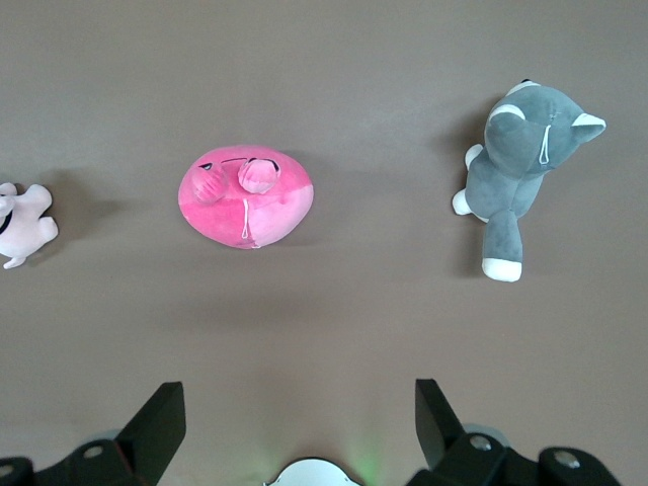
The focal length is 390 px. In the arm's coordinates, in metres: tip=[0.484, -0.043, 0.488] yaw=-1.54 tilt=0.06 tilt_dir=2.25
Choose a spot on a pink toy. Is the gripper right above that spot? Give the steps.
Pink toy: pixel (246, 197)
Where the gripper would land: (332, 234)
Gap right in the image: about -0.103 m
Gap up in the image: about 0.067 m
Image right, in the arm's axes = (cos(yaw), sin(yaw)) = (cos(-1.54), sin(-1.54)) = (0.031, -1.000)
Image up, in the arm's axes = (-sin(yaw), cos(yaw)) = (1.000, 0.031)
Move = gap right * image right + gap up * image up = -0.103 * (0.031, -1.000) + 0.067 * (1.000, 0.031) = (0.064, 0.105) m
Target = tip + move = (0.484, -0.043) + (0.064, 0.105) = (0.548, 0.062) m
Distance to move = sqrt(0.064^2 + 0.105^2) = 0.123 m
Lined up (within 0.02 m)? 0.123 >= 0.02, so no
